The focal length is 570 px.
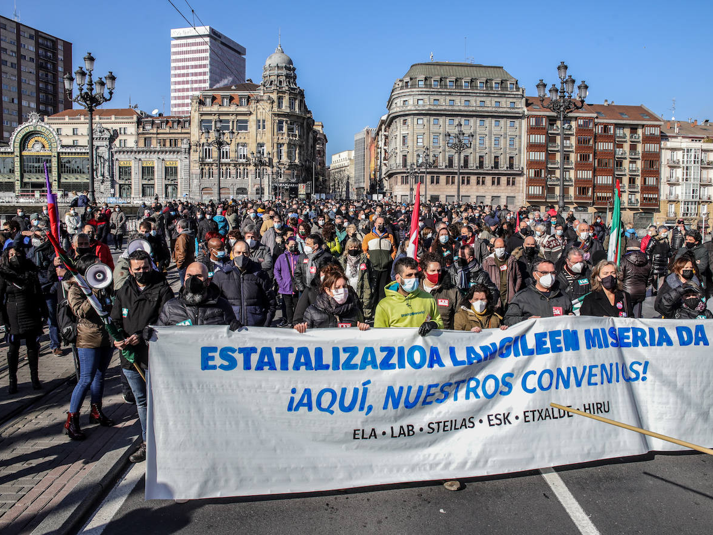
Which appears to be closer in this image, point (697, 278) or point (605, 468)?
point (605, 468)

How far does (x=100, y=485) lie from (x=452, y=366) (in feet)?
9.78

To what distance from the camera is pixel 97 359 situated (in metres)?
5.62

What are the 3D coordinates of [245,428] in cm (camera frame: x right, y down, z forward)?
(-85, 123, 437)

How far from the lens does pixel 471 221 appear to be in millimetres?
17393

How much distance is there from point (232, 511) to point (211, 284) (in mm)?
1934

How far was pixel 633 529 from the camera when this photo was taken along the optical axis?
3986mm

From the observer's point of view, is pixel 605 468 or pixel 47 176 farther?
pixel 47 176

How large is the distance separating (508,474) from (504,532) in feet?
3.05

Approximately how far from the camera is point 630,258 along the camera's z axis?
8351mm

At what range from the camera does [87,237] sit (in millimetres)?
7867

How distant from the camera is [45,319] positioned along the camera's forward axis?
33.1 ft

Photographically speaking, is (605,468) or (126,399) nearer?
(605,468)

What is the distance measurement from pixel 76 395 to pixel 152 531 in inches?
78.0

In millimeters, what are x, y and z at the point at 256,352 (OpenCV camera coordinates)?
(-776, 661, 4465)

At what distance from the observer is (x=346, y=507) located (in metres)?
4.37

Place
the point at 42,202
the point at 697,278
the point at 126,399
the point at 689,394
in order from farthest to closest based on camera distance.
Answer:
the point at 42,202, the point at 697,278, the point at 126,399, the point at 689,394

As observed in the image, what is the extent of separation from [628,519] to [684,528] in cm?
37

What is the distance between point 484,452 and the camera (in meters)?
4.57

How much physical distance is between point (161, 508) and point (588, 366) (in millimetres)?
3669

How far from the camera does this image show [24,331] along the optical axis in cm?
673

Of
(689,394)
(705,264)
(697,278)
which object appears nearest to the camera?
(689,394)

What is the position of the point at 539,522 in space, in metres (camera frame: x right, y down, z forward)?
(1.33, 1.85, 4.09)
